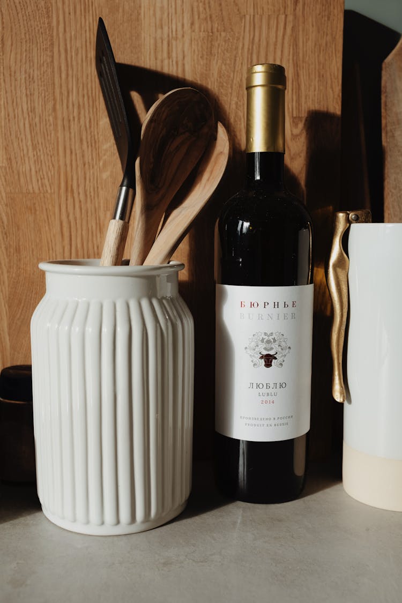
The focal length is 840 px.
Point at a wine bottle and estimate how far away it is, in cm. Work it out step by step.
Position in the image: (263, 313)
Edges: (260, 500), (266, 63)
Size in pixels = √((266 - 260)² + (500 - 63)²) = 437 px
Real size ≈ 31.6 cm
Distance = focal length × real size / size in pixels = 840 × 31.6 / 437 = 60.7 cm
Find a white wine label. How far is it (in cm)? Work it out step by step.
Position in the image: (263, 362)
Edges: (261, 441), (265, 287)
Size in pixels = √((265 - 261)² + (441 - 287)²) = 154 px
Real size ≈ 11.1 cm
Distance = focal length × real size / size in pixels = 840 × 11.1 / 154 = 60.5 cm
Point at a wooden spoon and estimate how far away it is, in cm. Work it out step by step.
Position in the image: (167, 159)
Edges: (131, 264), (192, 88)
Size in pixels = √((192 - 131)² + (264 - 88)²) = 186 px
Real size ≈ 14.2 cm
Distance = focal length × real size / size in pixels = 840 × 14.2 / 186 = 64.1 cm
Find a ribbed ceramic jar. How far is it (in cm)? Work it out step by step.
Position in the image: (112, 395)
Edges: (110, 267), (115, 532)
Size in pixels = √((115 - 110)² + (532 - 267)²) = 265 px
Real size ≈ 18.0 cm
Distance = focal length × real size / size in pixels = 840 × 18.0 / 265 = 57.1 cm
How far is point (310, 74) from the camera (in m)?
0.67
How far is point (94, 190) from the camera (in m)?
0.67
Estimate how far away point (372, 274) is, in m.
0.61
